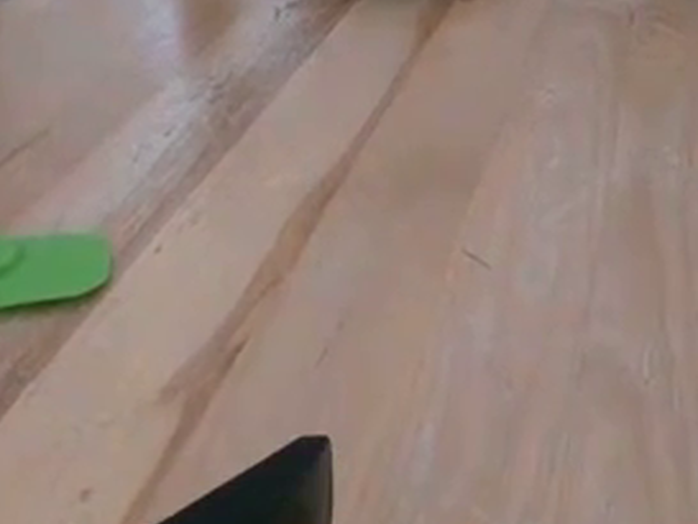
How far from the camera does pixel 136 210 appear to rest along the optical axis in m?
0.289

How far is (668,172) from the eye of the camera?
0.306 meters

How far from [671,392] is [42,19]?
0.337 m

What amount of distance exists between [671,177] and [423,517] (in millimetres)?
179

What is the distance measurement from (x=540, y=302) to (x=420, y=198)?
0.065m

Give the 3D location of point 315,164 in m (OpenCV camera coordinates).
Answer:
(-0.011, -0.035, 0.312)

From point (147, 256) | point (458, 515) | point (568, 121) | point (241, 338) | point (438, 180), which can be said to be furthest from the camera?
point (568, 121)

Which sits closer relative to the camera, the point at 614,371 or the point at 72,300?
the point at 614,371

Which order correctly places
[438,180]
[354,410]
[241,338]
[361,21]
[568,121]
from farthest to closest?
[361,21] > [568,121] > [438,180] > [241,338] > [354,410]

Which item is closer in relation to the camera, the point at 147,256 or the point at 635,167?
the point at 147,256

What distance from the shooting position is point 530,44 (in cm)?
39.4

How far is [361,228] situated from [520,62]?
14.7 centimetres

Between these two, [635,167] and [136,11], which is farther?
[136,11]

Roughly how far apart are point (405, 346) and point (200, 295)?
0.211 feet

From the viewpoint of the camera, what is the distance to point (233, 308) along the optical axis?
24.9 centimetres

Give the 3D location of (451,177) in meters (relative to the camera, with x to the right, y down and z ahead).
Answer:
(0.038, -0.030, 0.304)

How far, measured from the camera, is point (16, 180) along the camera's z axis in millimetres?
305

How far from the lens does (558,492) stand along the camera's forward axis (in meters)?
0.194

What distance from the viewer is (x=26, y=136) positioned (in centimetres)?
32.8

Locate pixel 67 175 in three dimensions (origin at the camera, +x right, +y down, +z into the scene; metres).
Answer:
(-0.097, -0.030, 0.307)

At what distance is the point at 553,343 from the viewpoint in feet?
0.769

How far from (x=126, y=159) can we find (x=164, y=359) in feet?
0.350

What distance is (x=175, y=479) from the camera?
0.201 meters
